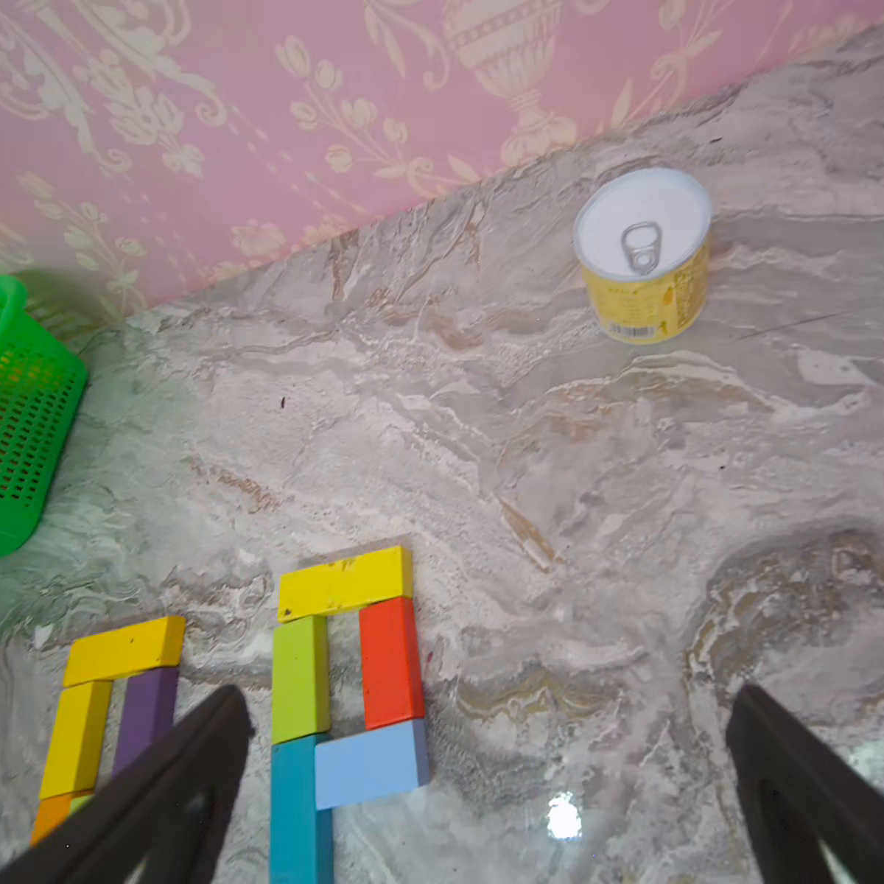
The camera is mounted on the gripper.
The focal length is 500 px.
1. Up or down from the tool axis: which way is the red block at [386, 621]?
down
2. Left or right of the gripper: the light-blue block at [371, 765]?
left
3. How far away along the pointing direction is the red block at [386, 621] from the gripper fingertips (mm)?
149 mm
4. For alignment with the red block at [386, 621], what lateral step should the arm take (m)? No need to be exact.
0.06 m left
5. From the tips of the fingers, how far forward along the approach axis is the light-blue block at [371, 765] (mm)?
96 mm
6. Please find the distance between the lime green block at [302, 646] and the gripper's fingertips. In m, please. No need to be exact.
0.24 m
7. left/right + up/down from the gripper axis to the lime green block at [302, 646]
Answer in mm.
110 mm left, 153 mm down
